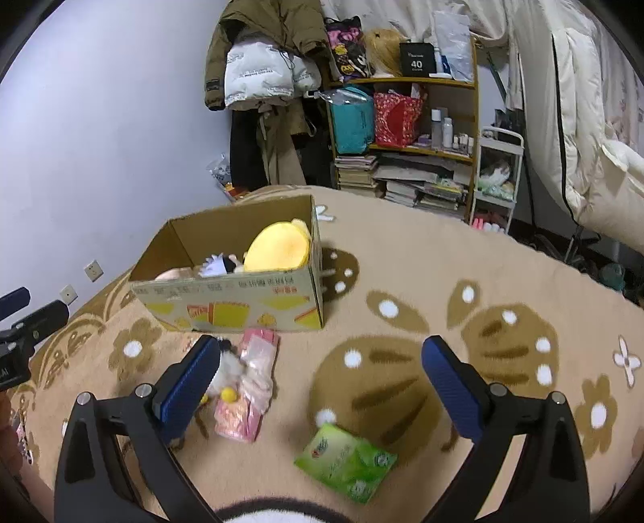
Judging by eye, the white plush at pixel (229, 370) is twenty-two centimetres from the camera.
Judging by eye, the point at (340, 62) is eighty-one centimetres from the camera.
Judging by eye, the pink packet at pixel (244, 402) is twenty-two centimetres from the camera.
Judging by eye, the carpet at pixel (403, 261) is thirty-seven centimetres from the camera.
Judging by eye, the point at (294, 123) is one hundred eight centimetres from the camera.
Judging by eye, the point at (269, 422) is twenty-two centimetres from the camera.
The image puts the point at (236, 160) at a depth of one hundred eleven centimetres.
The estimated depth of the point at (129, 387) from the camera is twenty-four centimetres.
